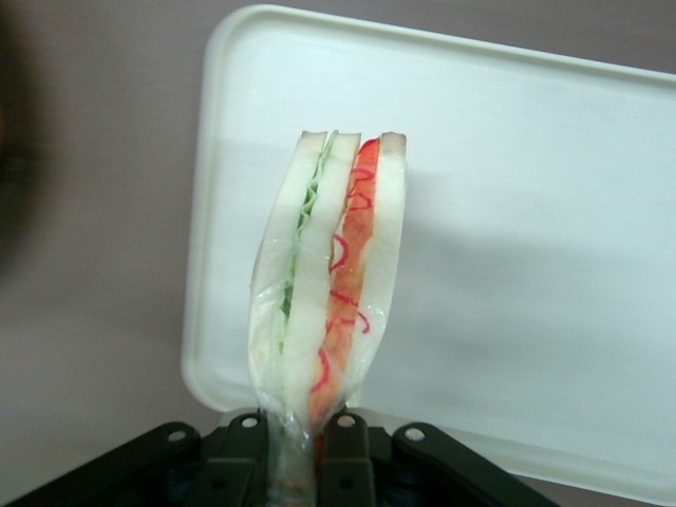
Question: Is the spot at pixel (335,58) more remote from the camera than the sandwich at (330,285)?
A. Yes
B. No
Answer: A

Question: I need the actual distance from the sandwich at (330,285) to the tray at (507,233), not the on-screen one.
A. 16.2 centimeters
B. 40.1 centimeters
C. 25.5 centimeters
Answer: A

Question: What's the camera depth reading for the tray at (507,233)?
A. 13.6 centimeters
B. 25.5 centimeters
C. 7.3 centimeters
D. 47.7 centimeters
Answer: B

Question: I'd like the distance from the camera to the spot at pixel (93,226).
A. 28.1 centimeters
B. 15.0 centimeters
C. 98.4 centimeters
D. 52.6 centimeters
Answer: A

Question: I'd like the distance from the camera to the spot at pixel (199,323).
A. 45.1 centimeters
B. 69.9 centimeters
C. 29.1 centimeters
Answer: C

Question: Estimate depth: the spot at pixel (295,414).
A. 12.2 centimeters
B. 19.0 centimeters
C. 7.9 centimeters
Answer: A

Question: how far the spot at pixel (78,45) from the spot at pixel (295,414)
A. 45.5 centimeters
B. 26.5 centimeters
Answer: B

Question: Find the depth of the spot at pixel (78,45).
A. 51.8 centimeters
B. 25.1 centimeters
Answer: B

